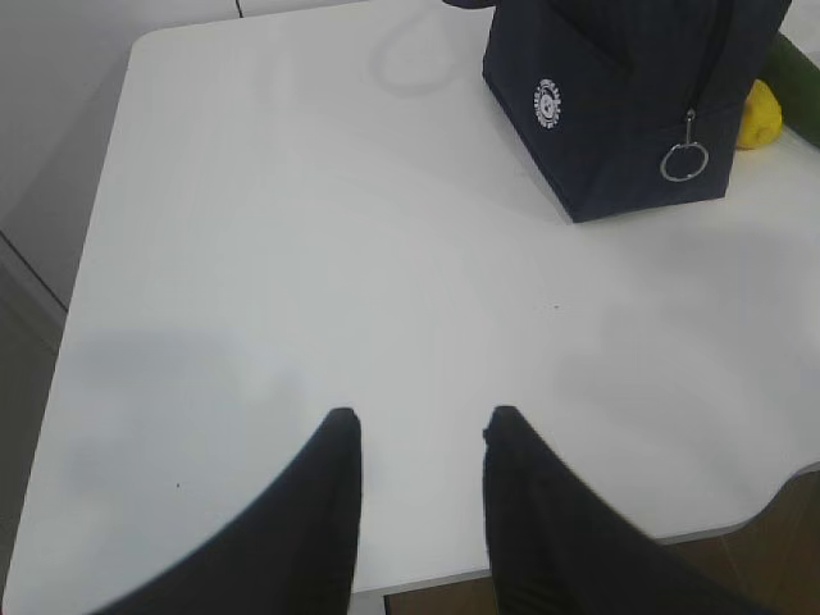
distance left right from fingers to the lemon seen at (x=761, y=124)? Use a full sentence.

The left/right displacement of the lemon seen at (x=761, y=124) relative to the tool tip is 0.232 m to the right.

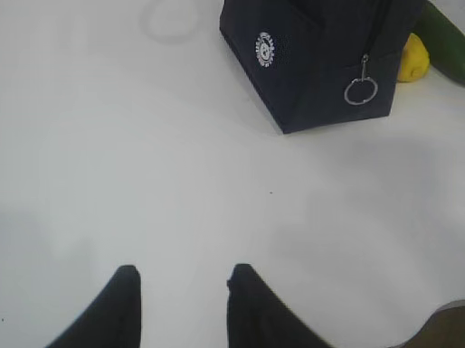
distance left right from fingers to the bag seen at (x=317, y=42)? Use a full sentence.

The left/right displacement of the bag seen at (x=317, y=42) relative to the tool tip is 0.106 m to the right.

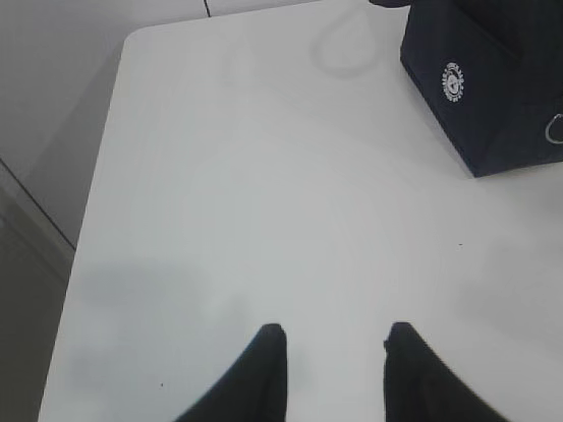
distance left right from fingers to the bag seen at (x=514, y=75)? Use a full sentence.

The left/right displacement of the bag seen at (x=514, y=75) relative to the tool tip is 0.125 m to the right.

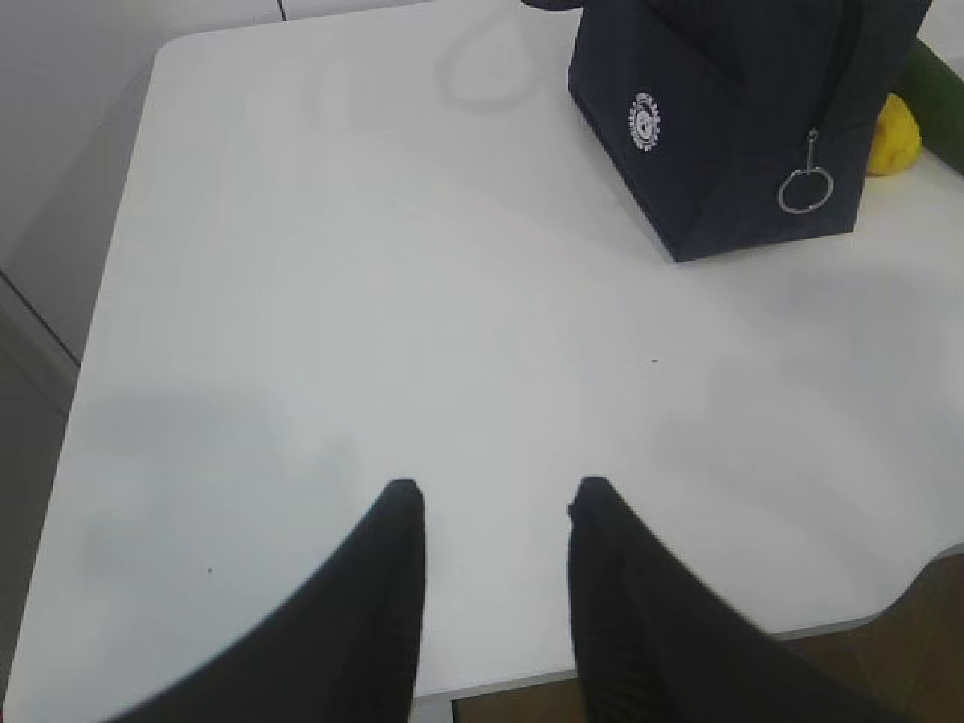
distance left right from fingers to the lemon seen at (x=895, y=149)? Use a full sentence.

The left/right displacement of the lemon seen at (x=895, y=149) relative to the tool tip is 0.232 m to the right.

